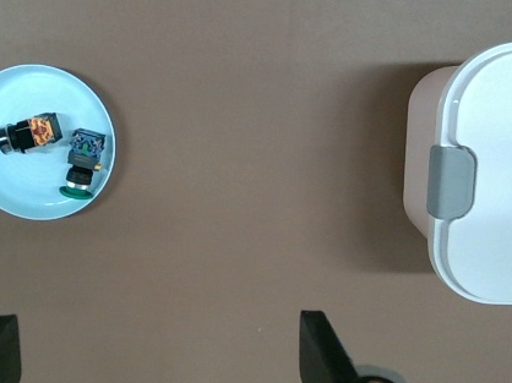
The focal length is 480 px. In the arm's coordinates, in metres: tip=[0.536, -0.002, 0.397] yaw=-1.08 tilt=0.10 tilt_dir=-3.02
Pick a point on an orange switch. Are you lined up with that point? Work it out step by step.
Orange switch: at (28, 133)
Where the gripper would land: (196, 132)
Gap right in the image ≈ -0.189 m
Gap up in the image ≈ 0.007 m
Image right, in the arm's axes = (cos(yaw), sin(yaw)) = (cos(-1.08), sin(-1.08)) = (0.471, -0.882)
Image up, in the arm's axes = (-sin(yaw), cos(yaw)) = (0.882, 0.471)
Move = gap right × image right + gap up × image up = -0.189 × (0.471, -0.882) + 0.007 × (0.882, 0.471) = (-0.083, 0.170) m
Target = tip + move = (0.536, -0.002) + (-0.083, 0.170) = (0.453, 0.168) m
Distance to move = √((-0.083)² + 0.170²) = 0.189 m
Lined up (within 0.02 m)? 0.189 ≥ 0.02, so no
